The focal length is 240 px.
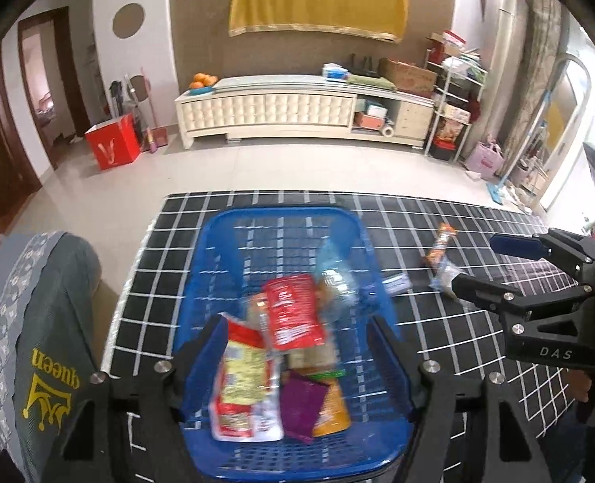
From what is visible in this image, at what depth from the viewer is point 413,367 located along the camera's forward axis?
0.227 ft

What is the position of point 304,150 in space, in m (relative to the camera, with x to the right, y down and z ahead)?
(0.042, -0.572, 1.455)

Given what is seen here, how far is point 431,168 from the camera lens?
1.456m

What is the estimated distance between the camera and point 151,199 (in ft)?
3.772

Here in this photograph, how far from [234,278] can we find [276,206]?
0.385ft

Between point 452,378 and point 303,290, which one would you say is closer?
point 452,378

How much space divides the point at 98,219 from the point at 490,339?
1.686 metres

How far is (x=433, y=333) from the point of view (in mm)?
298

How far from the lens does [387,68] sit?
1.288 m

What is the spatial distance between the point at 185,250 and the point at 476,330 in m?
0.504

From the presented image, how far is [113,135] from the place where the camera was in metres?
1.211

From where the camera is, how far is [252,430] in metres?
0.191

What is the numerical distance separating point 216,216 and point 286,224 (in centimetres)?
8.4

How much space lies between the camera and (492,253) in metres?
0.405

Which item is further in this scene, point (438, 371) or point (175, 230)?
point (175, 230)

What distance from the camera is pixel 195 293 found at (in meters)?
0.197

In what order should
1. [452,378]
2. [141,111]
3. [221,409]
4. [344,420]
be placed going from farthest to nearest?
[141,111], [344,420], [221,409], [452,378]

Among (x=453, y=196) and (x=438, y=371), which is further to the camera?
(x=453, y=196)

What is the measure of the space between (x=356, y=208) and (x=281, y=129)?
1.211 meters

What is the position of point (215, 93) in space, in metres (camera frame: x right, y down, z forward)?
(-0.497, -0.916, 1.232)

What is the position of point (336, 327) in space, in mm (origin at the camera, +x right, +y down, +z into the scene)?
(51, 112, 300)

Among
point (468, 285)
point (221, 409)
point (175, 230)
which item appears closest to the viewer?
point (468, 285)

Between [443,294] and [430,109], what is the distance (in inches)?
62.06
